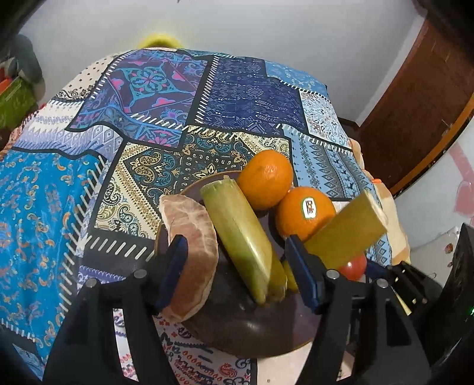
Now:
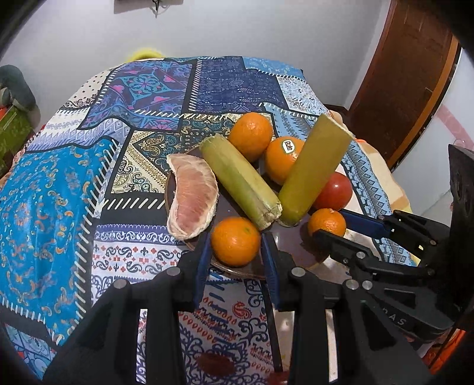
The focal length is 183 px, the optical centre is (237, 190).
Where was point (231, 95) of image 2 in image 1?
[246, 108]
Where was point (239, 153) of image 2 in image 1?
[249, 209]
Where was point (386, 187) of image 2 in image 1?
[393, 241]
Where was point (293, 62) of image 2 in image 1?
[313, 69]
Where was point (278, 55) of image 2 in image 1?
[299, 60]
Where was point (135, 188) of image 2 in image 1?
[121, 228]
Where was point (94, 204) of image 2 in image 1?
[76, 240]
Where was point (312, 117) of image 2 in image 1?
[332, 146]
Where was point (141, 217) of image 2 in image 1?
[127, 269]
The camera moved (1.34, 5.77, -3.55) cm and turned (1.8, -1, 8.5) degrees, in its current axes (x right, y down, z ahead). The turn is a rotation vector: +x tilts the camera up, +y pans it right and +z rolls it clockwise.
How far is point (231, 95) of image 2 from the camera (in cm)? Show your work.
In image 1: (246, 108)
Lens distortion: too large to triangulate
Depth ≈ 33.2 cm
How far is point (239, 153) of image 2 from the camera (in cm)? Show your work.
In image 1: (249, 209)
Lens distortion: small
Without the rotation = (249, 209) rotated by (-1.8, 1, -8.5) degrees = (255, 213)
Disparity in y = 213 − 153 = 60 px
Pixels from centre = 213 − 190 = 23 px
Depth = (focal length × move down − pixels from centre × move ahead) ÷ disparity = (183 × 5.77 − 23 × (-3.55)) ÷ 60 = (1055.91 − (-81.65)) ÷ 60 = 1137.56 ÷ 60 = 19.0 cm
